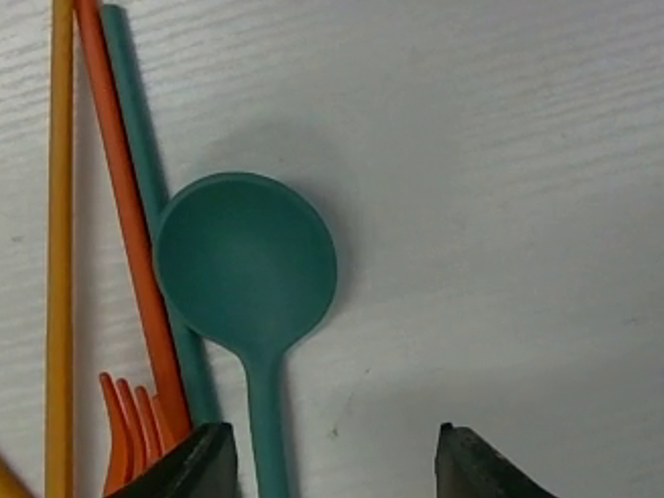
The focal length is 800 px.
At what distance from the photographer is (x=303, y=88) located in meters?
0.184

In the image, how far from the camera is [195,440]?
5.16 inches

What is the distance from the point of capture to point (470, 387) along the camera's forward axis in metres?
0.189

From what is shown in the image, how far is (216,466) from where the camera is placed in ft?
0.426

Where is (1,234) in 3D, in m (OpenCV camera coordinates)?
(-0.080, -0.003, 0.194)

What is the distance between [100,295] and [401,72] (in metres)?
0.088

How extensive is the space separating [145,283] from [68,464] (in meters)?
0.051

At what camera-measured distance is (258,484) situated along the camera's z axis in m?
0.193

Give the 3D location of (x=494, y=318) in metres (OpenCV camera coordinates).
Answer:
(0.038, 0.016, 0.186)

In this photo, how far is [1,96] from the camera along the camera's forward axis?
19.0 cm

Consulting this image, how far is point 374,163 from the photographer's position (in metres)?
0.184

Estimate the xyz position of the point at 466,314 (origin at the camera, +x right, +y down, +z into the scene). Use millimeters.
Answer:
(31, 15, 187)

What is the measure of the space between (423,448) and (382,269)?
45 mm

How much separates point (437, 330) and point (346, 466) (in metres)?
0.041

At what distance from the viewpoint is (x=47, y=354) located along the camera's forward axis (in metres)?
0.192

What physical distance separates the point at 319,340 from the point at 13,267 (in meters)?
0.077

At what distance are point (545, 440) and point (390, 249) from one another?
59mm

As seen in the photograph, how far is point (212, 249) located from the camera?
18.1 cm
